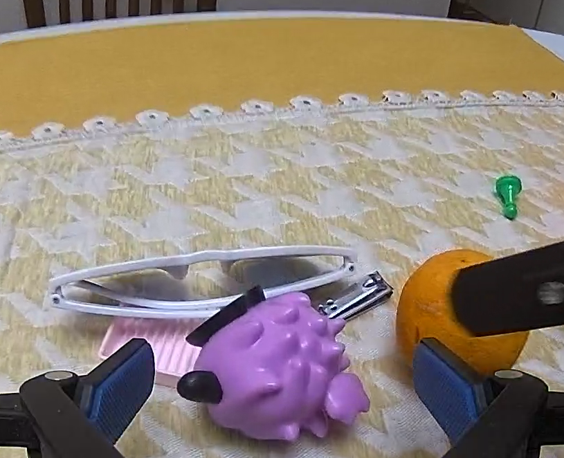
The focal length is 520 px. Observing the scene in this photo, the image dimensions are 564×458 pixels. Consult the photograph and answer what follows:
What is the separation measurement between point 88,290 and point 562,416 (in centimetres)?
18.5

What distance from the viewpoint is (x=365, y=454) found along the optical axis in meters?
0.18

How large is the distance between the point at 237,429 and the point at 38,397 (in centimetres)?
9.1

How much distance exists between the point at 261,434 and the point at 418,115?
0.27 metres

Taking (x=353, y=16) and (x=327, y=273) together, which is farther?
(x=353, y=16)

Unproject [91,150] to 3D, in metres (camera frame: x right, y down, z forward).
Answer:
(-0.117, -0.048, 0.299)

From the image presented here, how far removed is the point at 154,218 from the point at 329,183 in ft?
0.33

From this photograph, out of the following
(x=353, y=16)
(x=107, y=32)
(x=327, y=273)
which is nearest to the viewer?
(x=327, y=273)

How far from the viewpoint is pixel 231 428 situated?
0.16 meters

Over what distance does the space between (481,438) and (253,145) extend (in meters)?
0.26

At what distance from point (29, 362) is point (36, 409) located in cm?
12.8

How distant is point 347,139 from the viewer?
329mm

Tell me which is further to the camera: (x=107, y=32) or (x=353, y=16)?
(x=353, y=16)

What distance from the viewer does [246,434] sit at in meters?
0.18

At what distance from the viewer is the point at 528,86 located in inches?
16.68

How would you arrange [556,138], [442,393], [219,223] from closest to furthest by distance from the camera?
[442,393]
[219,223]
[556,138]

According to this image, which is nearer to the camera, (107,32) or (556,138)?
(556,138)

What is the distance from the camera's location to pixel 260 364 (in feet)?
0.50

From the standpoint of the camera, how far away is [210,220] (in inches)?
10.31

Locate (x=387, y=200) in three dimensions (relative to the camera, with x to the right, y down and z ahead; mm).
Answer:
(59, -16, 285)

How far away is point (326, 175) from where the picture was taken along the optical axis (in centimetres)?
29.7

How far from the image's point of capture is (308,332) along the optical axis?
16.2cm

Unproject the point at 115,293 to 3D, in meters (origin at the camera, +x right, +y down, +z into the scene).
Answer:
(-0.069, 0.027, 0.205)
